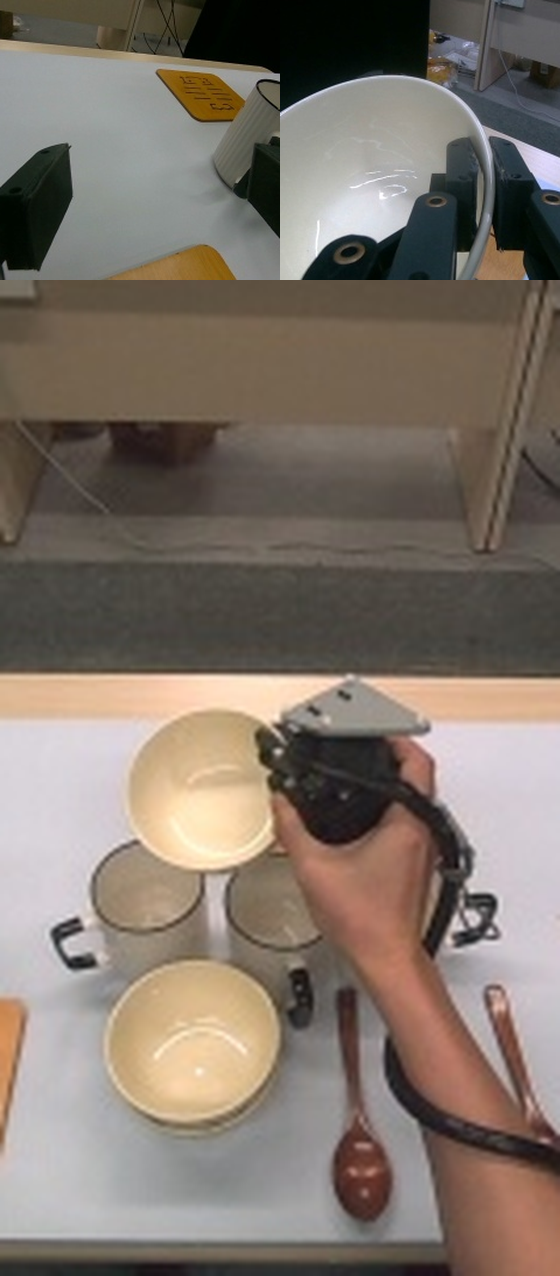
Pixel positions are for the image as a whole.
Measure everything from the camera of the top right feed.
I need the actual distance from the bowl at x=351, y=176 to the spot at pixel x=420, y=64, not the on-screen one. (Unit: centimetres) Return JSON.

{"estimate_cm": 146.4}

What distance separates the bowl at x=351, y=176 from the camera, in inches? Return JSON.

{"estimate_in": 6.1}

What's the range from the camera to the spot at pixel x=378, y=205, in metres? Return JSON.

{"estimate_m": 0.149}

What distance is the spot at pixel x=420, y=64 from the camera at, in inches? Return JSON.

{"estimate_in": 60.7}

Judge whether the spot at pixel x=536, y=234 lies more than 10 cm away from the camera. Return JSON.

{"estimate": false}

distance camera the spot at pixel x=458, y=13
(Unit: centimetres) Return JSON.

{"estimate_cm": 164.3}

